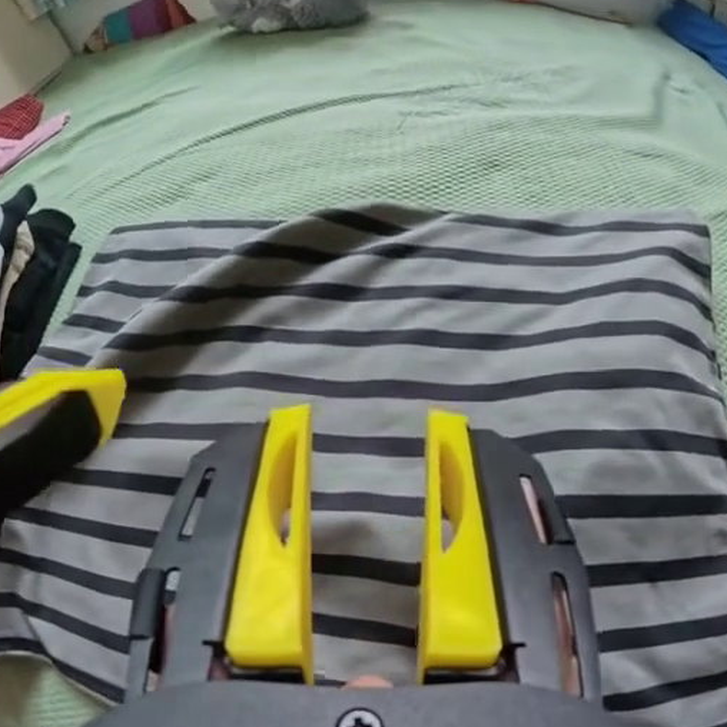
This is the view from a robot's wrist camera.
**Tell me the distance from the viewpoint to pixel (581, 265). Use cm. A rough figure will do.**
23 cm

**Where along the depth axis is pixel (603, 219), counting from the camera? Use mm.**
251 mm

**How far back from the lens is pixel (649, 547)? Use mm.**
147 mm

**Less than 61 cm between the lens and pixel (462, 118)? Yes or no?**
yes

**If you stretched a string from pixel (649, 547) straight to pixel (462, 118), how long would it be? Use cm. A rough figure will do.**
42 cm

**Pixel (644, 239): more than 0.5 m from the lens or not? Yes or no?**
no

